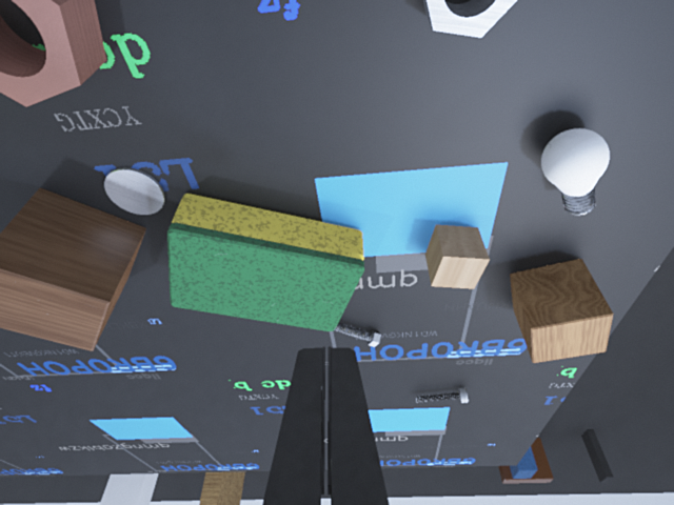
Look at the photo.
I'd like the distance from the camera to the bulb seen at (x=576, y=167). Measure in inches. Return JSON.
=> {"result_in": 5.7}
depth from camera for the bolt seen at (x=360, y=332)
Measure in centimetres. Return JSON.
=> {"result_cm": 25.2}
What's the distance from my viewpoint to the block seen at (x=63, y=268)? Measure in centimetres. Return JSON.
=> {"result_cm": 16.2}
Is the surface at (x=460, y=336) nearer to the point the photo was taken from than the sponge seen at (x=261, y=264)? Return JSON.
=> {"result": false}
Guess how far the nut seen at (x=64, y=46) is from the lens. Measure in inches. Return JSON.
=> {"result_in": 4.6}
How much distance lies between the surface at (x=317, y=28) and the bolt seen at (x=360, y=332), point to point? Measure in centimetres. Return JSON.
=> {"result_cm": 17.5}
